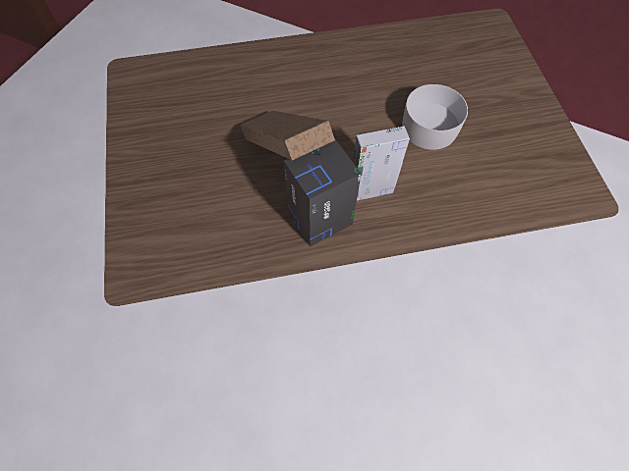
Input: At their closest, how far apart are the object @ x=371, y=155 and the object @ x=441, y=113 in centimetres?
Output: around 7.2 cm
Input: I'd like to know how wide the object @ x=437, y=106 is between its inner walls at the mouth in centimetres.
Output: around 7.9 cm
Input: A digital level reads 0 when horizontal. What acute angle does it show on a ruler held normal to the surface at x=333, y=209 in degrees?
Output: around 0°
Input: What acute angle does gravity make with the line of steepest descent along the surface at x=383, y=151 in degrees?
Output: around 0°
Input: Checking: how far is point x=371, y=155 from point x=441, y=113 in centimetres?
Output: around 20.2 cm
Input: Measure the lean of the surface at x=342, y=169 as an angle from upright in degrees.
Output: around 90°
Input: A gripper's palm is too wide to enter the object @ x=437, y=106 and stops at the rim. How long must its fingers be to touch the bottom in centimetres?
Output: around 3.4 cm
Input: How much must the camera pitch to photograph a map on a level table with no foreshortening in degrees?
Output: around 26°
